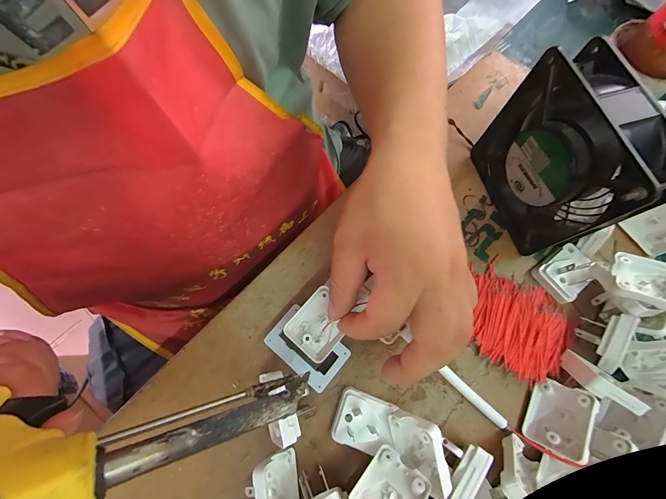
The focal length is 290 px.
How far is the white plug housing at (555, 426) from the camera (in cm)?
21.5
